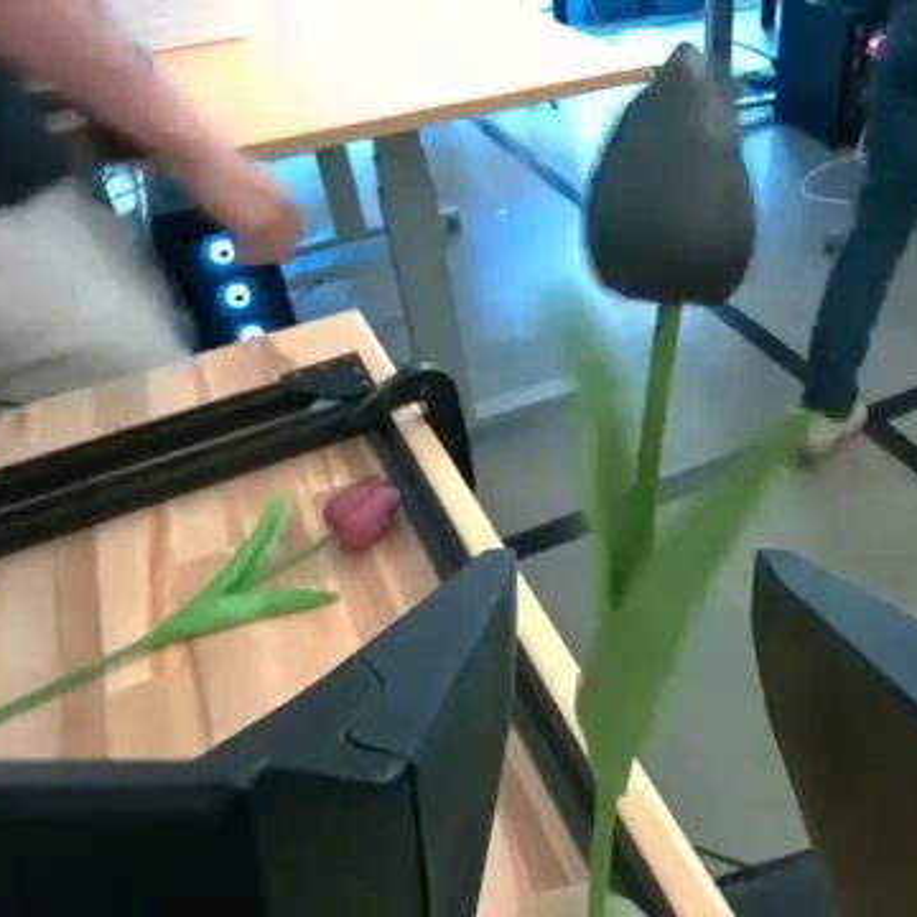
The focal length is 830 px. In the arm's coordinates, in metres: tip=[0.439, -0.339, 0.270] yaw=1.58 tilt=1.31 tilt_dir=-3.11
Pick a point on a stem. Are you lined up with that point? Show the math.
Stem: at (632, 533)
Spot straight below the gripper: below the picture
Offset right in the picture ≈ 0.000 m
Offset up in the picture ≈ 0.056 m
Picture right, in the arm's axes = (cos(yaw), sin(yaw)) = (cos(1.58), sin(1.58)) = (-0.009, 1.000)
Picture up, in the arm's axes = (-sin(yaw), cos(yaw)) = (-1.000, -0.009)
Move = offset right × picture right + offset up × picture up = 0.000 × (-0.009, 1.000) + 0.056 × (-1.000, -0.009) = (-0.056, -0.001) m
Goal = tip + move = (0.439, -0.339) + (-0.056, -0.001) = (0.383, -0.340) m
Distance to move = √((-0.056)² + (-0.001)²) = 0.056 m
Lined up (within 0.02 m)? 0.056 ≥ 0.02, so no
